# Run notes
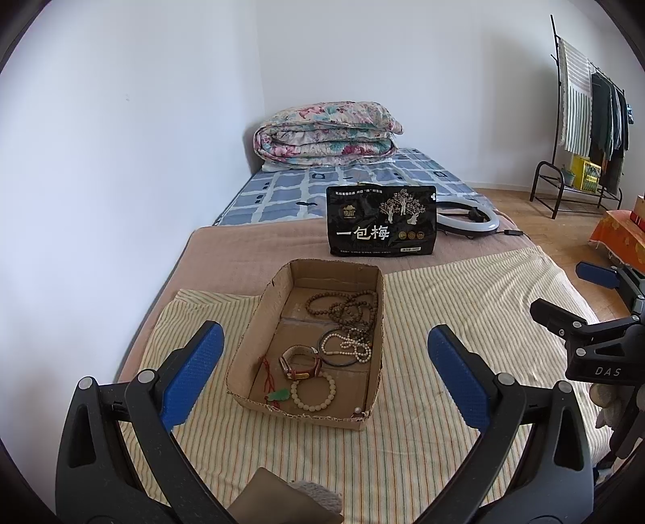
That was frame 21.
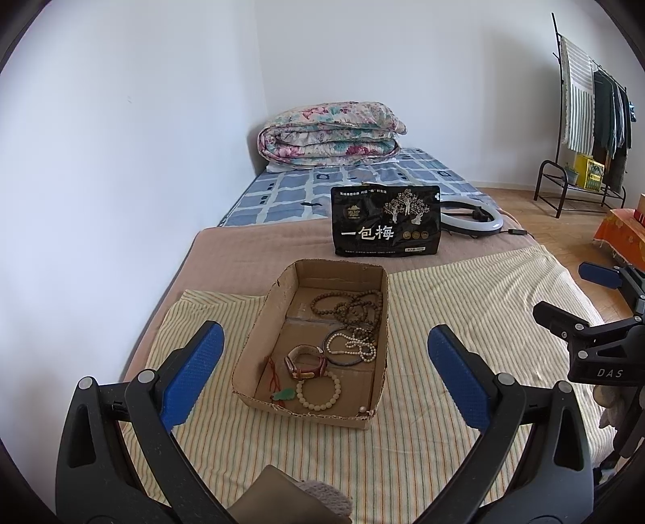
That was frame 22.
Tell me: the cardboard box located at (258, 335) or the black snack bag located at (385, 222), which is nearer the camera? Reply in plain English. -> I'd say the cardboard box.
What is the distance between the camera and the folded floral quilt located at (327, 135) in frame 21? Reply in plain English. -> The folded floral quilt located at (327, 135) in frame 21 sits about 1.121 m away.
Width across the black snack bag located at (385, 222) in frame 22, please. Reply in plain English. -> That'd be about 0.151 m.
